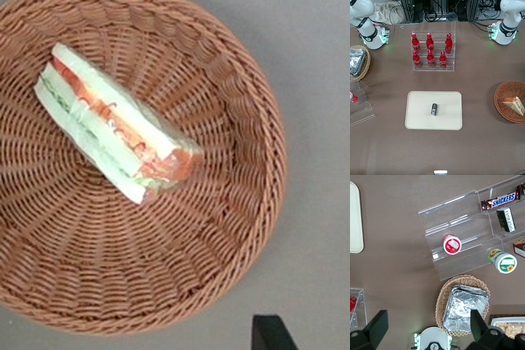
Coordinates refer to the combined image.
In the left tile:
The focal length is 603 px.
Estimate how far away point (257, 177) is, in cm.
49.8
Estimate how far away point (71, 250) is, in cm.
53.7
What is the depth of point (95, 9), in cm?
47.9
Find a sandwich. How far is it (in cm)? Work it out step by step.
Location: (118, 126)
Opposite edges: (86, 155), (132, 96)
Apparent size = √((132 − 86)² + (155 − 96)²) = 75 px
Real size ≈ 5.5 cm
Distance = focal length × real size / apparent size = 603 × 5.5 / 75 = 44.2 cm
